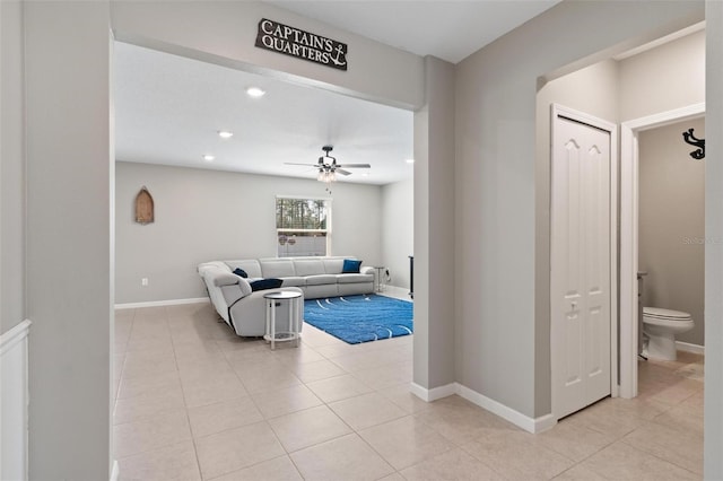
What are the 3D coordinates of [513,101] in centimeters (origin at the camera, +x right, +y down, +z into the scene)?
(106, -98, 255)

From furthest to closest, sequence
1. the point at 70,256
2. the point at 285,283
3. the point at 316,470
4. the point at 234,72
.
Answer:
the point at 285,283 → the point at 234,72 → the point at 316,470 → the point at 70,256

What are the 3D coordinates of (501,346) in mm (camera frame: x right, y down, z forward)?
(1011, 765, 2639)

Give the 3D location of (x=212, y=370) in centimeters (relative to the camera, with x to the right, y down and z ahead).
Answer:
(-144, 127, 354)

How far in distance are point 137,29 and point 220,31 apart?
1.39 ft

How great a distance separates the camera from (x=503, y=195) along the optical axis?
2.62 metres

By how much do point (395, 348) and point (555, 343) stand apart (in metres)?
2.07

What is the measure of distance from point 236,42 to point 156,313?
17.9 ft

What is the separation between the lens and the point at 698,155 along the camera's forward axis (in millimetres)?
2857

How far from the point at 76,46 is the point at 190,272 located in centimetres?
600

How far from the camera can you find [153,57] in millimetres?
2842

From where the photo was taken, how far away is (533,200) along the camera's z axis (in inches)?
94.8

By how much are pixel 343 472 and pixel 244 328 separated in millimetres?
2913

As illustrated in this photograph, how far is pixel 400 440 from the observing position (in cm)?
231

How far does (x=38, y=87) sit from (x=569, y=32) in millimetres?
2840

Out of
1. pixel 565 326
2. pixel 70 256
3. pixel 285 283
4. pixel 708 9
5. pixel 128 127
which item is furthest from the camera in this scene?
pixel 285 283

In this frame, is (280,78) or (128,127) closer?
(280,78)

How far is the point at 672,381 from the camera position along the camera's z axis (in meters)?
3.25

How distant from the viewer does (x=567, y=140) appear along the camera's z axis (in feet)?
8.50

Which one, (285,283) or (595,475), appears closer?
(595,475)

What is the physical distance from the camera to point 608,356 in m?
2.92

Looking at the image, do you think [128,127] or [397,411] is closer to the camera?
[397,411]

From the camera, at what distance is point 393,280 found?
9078 mm
